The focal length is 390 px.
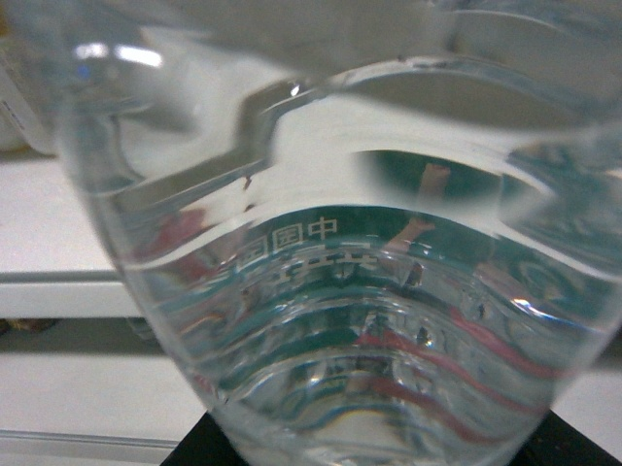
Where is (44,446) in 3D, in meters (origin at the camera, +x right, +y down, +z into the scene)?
(-0.347, 0.259, 0.487)

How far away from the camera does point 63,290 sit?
26.2 cm

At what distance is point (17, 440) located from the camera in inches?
19.59

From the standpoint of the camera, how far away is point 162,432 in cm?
47.5

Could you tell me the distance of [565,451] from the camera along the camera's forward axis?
60 mm

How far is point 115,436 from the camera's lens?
0.481m

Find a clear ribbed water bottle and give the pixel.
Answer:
(340,292)

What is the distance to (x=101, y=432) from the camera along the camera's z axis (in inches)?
19.23

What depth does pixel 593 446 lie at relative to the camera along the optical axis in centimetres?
6.0

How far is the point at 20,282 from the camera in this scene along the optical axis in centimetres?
26.5
